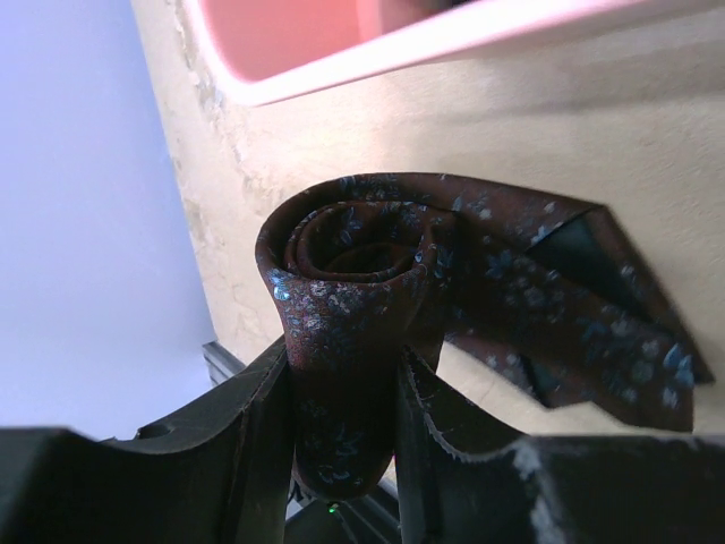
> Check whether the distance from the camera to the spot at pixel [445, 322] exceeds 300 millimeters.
No
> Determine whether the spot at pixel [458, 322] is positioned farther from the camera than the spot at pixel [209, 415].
Yes
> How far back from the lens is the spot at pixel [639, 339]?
129 millimeters
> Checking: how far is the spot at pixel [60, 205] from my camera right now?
412 millimeters
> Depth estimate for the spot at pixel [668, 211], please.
119 millimeters
